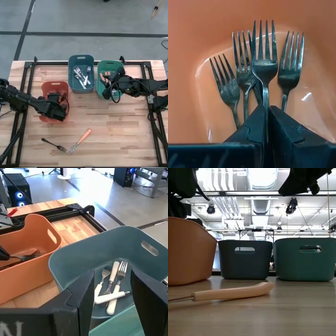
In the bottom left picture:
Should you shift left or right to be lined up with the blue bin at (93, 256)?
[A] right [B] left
[B] left
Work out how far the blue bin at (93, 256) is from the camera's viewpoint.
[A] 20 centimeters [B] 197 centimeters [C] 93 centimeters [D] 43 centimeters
[D] 43 centimeters
